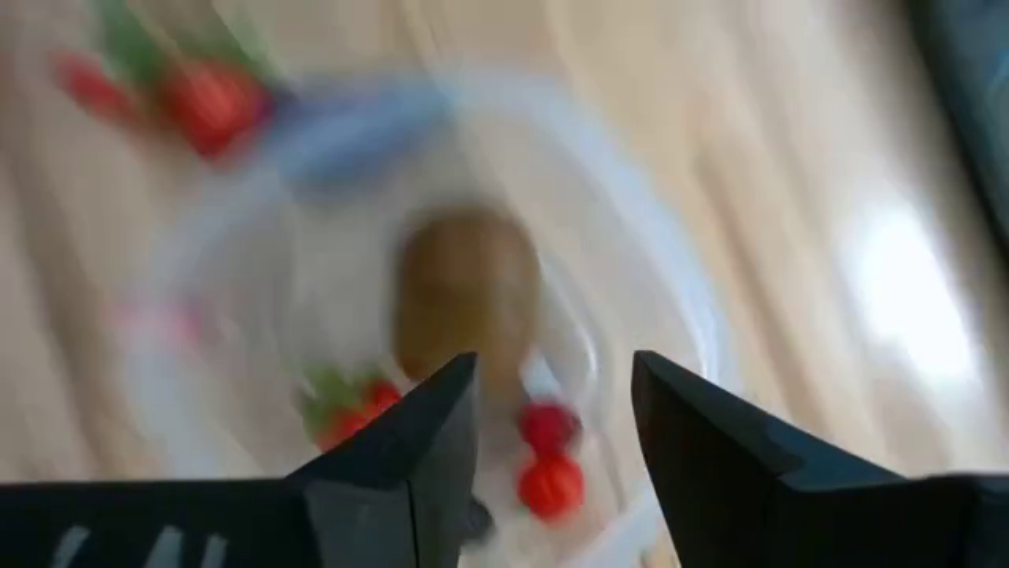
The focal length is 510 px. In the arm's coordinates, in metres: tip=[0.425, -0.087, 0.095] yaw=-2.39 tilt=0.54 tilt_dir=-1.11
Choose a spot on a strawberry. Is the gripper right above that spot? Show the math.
Strawberry: pixel (355, 401)
Going straight down, the gripper lands at: (502, 371)
Offset right in the picture ≈ -0.056 m
Offset up in the picture ≈ -0.011 m
Picture right, in the arm's axes = (cos(yaw), sin(yaw)) = (cos(-2.39), sin(-2.39)) = (-0.731, -0.683)
Picture up, in the arm's axes = (-sin(yaw), cos(yaw)) = (0.683, -0.731)
Move = offset right · picture right + offset up · picture up = -0.056 · (-0.731, -0.683) + (-0.011) · (0.683, -0.731) = (0.033, 0.046) m
Target = tip + move = (0.425, -0.087) + (0.033, 0.046) = (0.458, -0.041) m
Length of the move = √(0.033² + 0.046²) = 0.057 m
Lined up (within 0.02 m)? 0.057 ≥ 0.02, so no
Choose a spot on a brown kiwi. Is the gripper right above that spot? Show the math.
Brown kiwi: pixel (465, 300)
Going straight down, the gripper lands at: (502, 371)
Offset right in the picture ≈ -0.016 m
Offset up in the picture ≈ 0.026 m
Picture right, in the arm's axes = (cos(yaw), sin(yaw)) = (cos(-2.39), sin(-2.39)) = (-0.731, -0.683)
Picture up, in the arm's axes = (-sin(yaw), cos(yaw)) = (0.683, -0.731)
Move = offset right · picture right + offset up · picture up = -0.016 · (-0.731, -0.683) + 0.026 · (0.683, -0.731) = (0.029, -0.008) m
Target = tip + move = (0.425, -0.087) + (0.029, -0.008) = (0.454, -0.095) m
Length of the move = √(0.029² + (-0.008)²) = 0.030 m
Lined up (within 0.02 m)? 0.030 ≥ 0.02, so no
